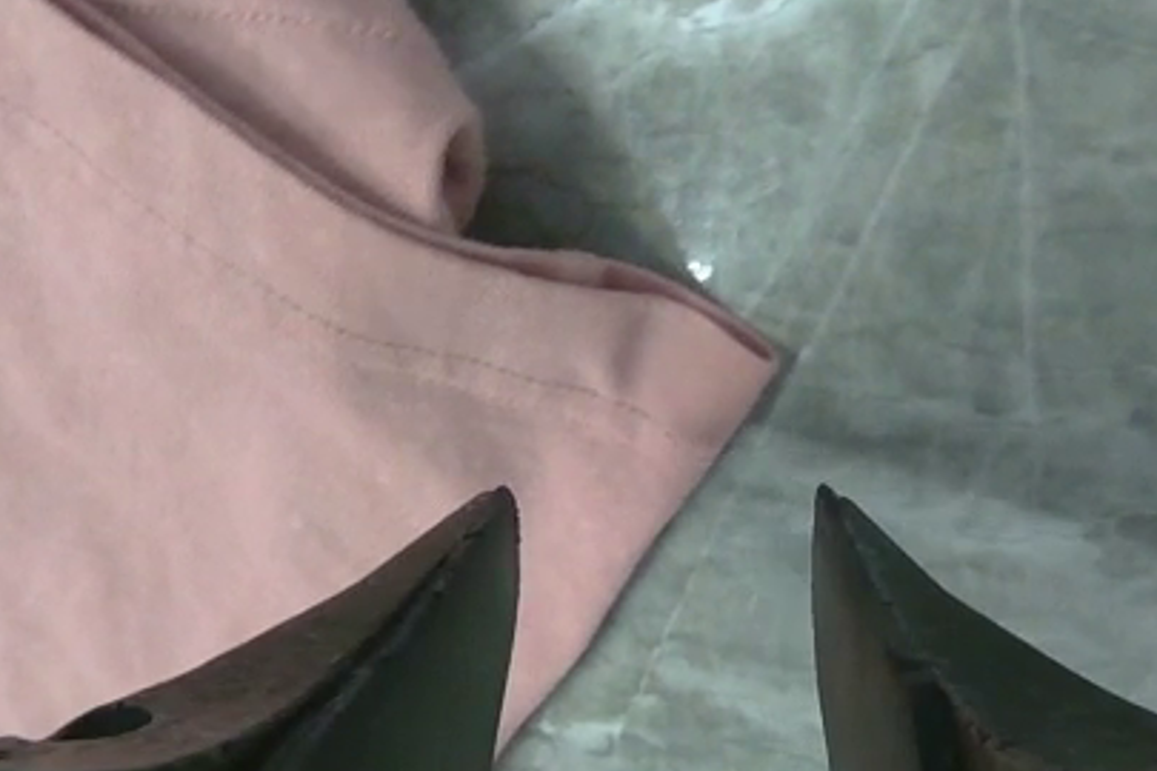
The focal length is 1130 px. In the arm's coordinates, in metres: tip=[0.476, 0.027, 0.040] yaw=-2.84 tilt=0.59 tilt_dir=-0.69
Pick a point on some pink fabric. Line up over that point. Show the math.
Pink fabric: pixel (141, 344)
Where the gripper would land: (720, 444)
Error right in the image: about -0.089 m
Error up in the image: about 0.013 m
Image right, in the arm's axes = (cos(yaw), sin(yaw)) = (cos(-2.84), sin(-2.84)) = (-0.955, -0.297)
Image up, in the arm's axes = (-sin(yaw), cos(yaw)) = (0.297, -0.955)
Move = error right * image right + error up * image up = -0.089 * (-0.955, -0.297) + 0.013 * (0.297, -0.955) = (0.089, 0.014) m
Goal = tip + move = (0.476, 0.027) + (0.089, 0.014) = (0.565, 0.041) m
Distance to move = sqrt(0.089^2 + 0.014^2) = 0.090 m
Lined up already (within 0.02 m)? 0.090 >= 0.02, so no
